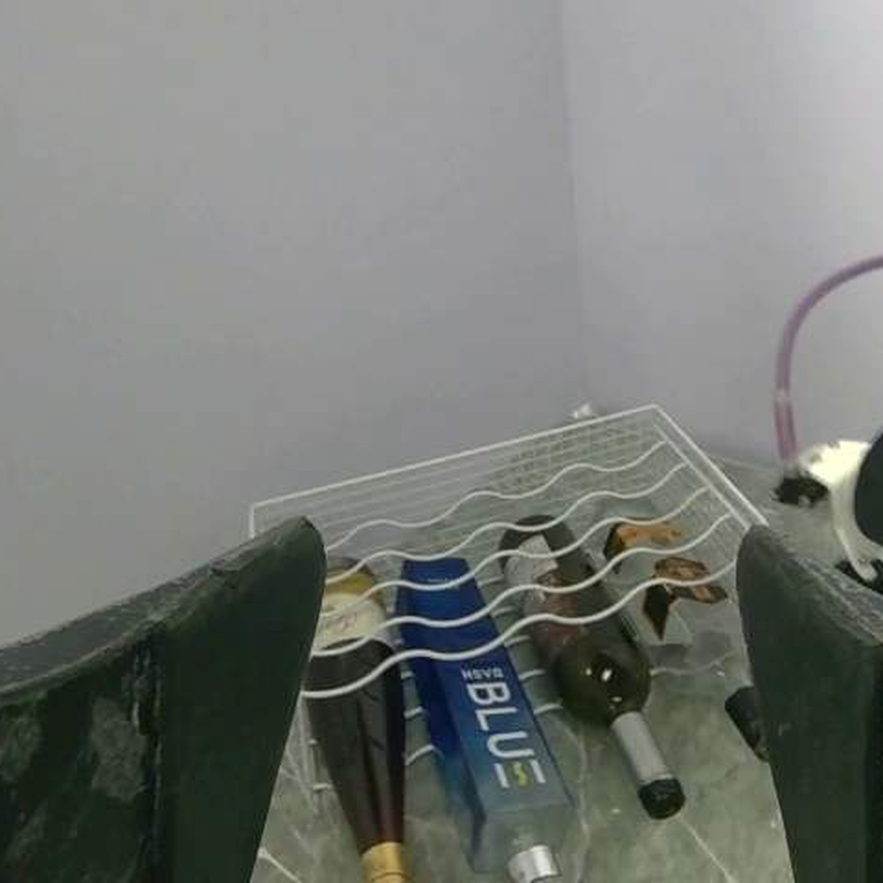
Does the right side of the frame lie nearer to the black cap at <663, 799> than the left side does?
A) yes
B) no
A
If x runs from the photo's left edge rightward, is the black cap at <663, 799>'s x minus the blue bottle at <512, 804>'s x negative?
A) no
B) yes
A
